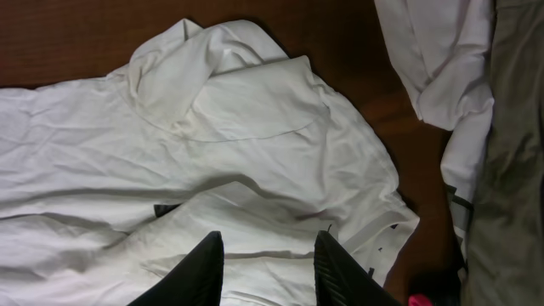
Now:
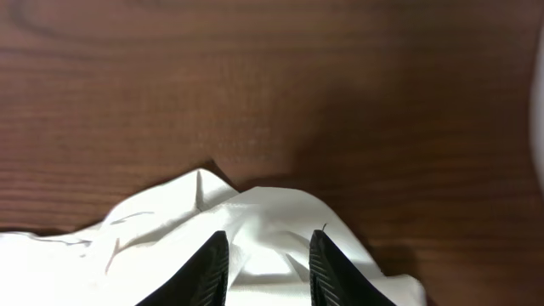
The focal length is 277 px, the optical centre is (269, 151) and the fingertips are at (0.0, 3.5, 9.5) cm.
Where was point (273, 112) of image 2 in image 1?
out of view
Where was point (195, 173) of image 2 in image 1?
[181, 22]
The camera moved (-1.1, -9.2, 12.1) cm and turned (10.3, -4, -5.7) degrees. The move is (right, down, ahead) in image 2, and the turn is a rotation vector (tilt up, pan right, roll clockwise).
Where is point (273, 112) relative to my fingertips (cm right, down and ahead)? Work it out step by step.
Match in image 1: out of view, so can't triangulate
Estimated depth ≈ 16.1 cm
Right of the camera = (x − centre x) × depth ÷ focal length = (273 − 269) × 16.1 ÷ 277 = 0.2 cm
Down from the camera = (y − centre y) × depth ÷ focal length = (112 − 151) × 16.1 ÷ 277 = -2.3 cm
From the fingertips = (right, down, depth) − fingertips = (0.2, -2.3, 16.1) − (0.0, 3.5, 9.5) = (0.2, -5.8, 6.6) cm
Would closing now pinch that exact spot? no
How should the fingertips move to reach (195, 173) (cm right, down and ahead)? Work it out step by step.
Match in image 1: (181, 22)
Lens distortion: small
Corrected for the turn = (181, 22) rotated by (-10.3, 4, 5.7) degrees = (217, 74)
Shift in y = 74 − 173 = -99 px
Pixels from centre = 74 − 151 = -77 px
Depth = (focal length × move down − pixels from centre × move ahead) ÷ shift = (277 × (-9.2) − (-77) × 12.1) ÷ (-99) = (-2548.4 − (-931.7)) ÷ (-99) = -1616.7 ÷ (-99) = 16.3 cm
Right of the camera = (x − centre x) × depth ÷ focal length = (195 − 269) × 16.3 ÷ 277 = -4.4 cm
Down from the camera = (y − centre y) × depth ÷ focal length = (173 − 151) × 16.3 ÷ 277 = 1.3 cm
From the fingertips = (right, down, depth) − fingertips = (-4.4, 1.3, 16.3) − (0.0, 3.5, 9.5) = (-4.4, -2.2, 6.8) cm
Would closing now pinch that exact spot? no
